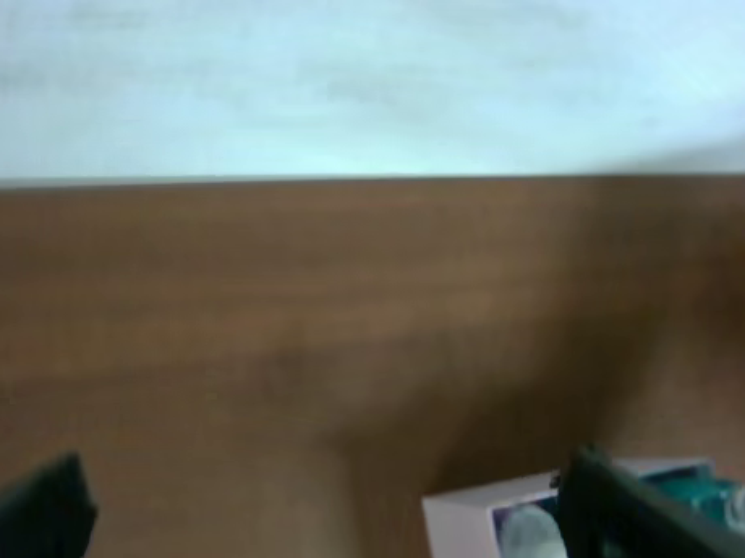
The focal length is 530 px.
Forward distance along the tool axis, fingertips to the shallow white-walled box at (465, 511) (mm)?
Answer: About 173 millimeters, forward only.
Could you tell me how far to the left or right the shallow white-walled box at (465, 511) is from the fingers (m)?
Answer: Looks like 0.090 meters right.
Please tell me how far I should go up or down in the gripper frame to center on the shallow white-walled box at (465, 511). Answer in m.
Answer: Move 0.208 meters down.
